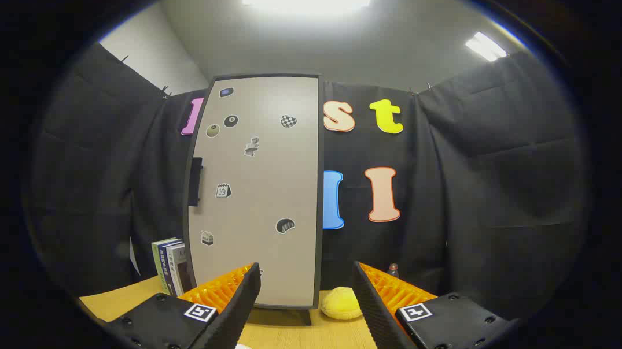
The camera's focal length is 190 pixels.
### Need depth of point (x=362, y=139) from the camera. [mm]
That's 1007 millimeters.

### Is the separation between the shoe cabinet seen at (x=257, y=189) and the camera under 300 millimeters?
No

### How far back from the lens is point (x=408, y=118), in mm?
Maybe 1003 millimeters.

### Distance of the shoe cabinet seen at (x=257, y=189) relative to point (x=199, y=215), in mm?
Roughly 187 millimeters in a straight line.

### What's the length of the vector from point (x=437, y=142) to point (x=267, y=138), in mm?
About 901 millimeters, straight-line.

